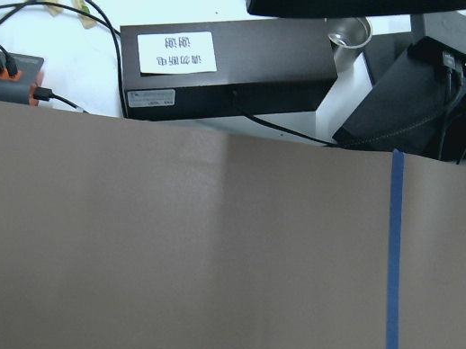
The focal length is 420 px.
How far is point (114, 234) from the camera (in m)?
0.349
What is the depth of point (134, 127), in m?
0.377
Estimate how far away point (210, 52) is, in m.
0.444
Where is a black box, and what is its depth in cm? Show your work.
Position in the image: (277, 62)
Edge pixels: (124, 74), (334, 64)
Size in the image = sqrt((334 - 124)**2 + (74 - 64)**2) = 210 px
Real size ~ 22.4 cm
Depth = focal length * real size / size in the image = 420 * 22.4 / 210 = 44.8 cm
